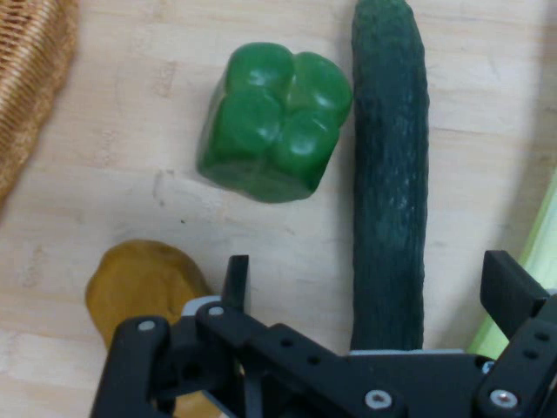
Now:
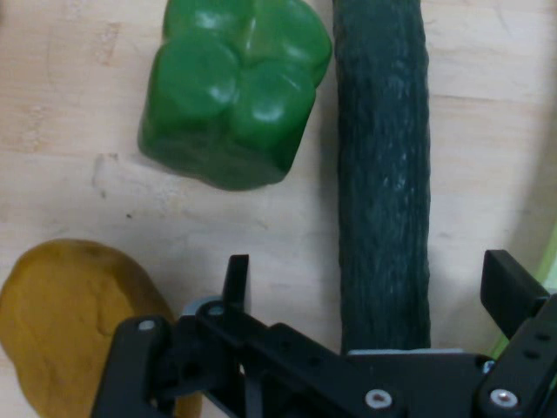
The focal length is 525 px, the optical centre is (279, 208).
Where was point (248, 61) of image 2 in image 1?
[289, 109]
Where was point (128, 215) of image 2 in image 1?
[182, 221]
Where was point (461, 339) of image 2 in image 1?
[450, 329]
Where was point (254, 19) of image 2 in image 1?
[294, 76]
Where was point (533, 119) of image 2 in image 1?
[516, 150]
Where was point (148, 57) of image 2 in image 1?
[199, 91]
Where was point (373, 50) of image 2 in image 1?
[385, 96]
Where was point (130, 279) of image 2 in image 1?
[190, 273]
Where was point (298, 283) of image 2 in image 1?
[319, 280]
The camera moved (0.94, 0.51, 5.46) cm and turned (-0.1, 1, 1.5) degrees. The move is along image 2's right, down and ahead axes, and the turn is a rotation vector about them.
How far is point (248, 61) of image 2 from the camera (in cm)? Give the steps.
Match in image 1: (289, 109)
Lens distortion: small
Corrected for the turn = (289, 109) rotated by (0.1, -1, -1.5) degrees = (277, 108)
Disparity in y = 108 - 61 = 47 px
Pixels from centre = 108 - 208 = -100 px
Depth = (focal length · move down - pixels from centre · move ahead) / disparity = (525 · 0.51 - (-100) · 5.46) / 47 = (267.75 - (-546)) / 47 = 813.75 / 47 = 17.3 cm
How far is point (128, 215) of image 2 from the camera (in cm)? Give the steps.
Match in image 1: (182, 221)
Lens distortion: small
Corrected for the turn = (182, 221) rotated by (0.1, -1, -1.5) degrees = (173, 223)
Disparity in x = 173 - 128 = 45 px
Pixels from centre = 173 - 279 = -106 px
Depth = (focal length · move right - pixels from centre · move ahead) / disparity = (525 · 0.94 - (-106) · 5.46) / 45 = (493.5 - (-578.76)) / 45 = 1072.26 / 45 = 23.8 cm
